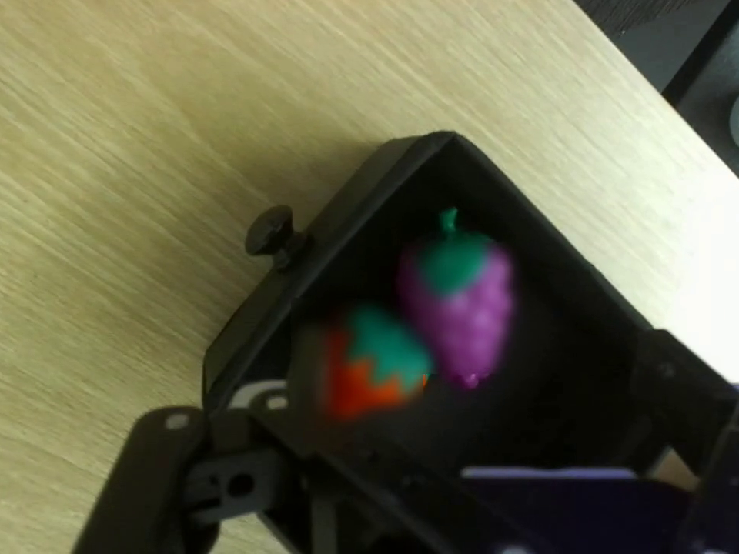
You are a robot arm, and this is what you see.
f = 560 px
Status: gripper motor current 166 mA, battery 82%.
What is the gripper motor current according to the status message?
The gripper motor current is 166 mA.
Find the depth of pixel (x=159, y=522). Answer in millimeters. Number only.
83
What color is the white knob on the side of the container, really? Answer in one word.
Black
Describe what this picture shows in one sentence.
A black gripper is over a black drawer-like container with a knob, which sits on a wooden surface and has a purple toy fruit and a red-orange toy fruit with a green top in view over it.
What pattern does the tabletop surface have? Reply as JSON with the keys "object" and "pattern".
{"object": "tabletop", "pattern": "wood grain"}
